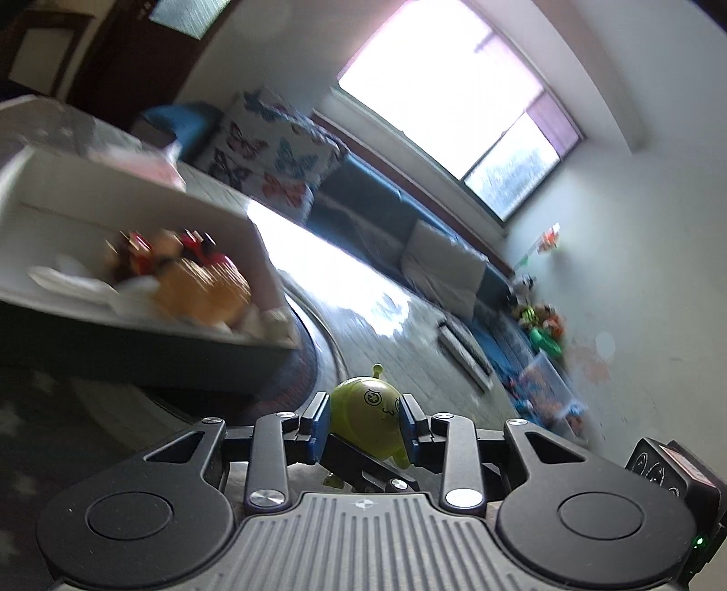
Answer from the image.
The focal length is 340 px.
Camera distance of the spot at pixel (380, 404)? Report lengths in m. Leave out the unit.

0.16

How far away does the spot at pixel (300, 50) sit from the point where this was shot? Report lengths in m. Leave out the unit.

1.45

please estimate depth for the spot at pixel (510, 66)
Report lengths in m. Leave out the unit.

2.09

what depth is the spot at pixel (293, 77) at
Report lengths in m. Leave out the unit.

1.55

